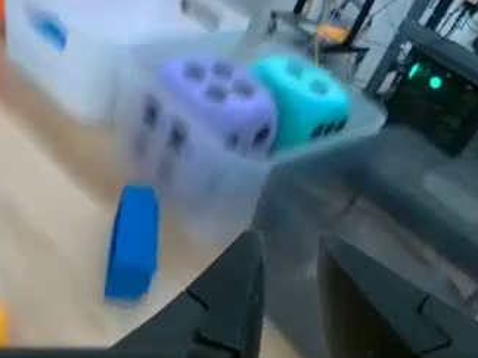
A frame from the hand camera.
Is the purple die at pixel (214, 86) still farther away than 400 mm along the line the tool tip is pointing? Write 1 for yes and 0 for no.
0
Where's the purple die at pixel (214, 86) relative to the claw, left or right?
The purple die at pixel (214, 86)? left.
